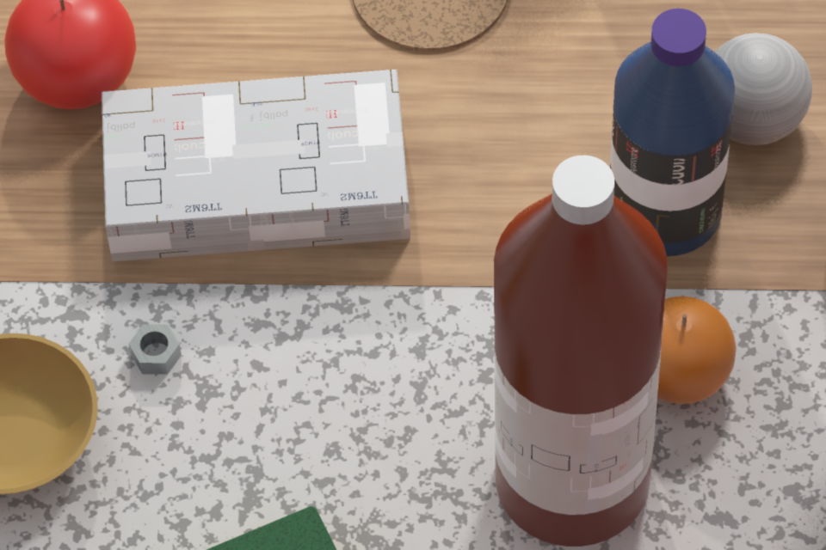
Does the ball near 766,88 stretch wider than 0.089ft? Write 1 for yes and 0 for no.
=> 1
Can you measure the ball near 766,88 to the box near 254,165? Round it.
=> ~1ft
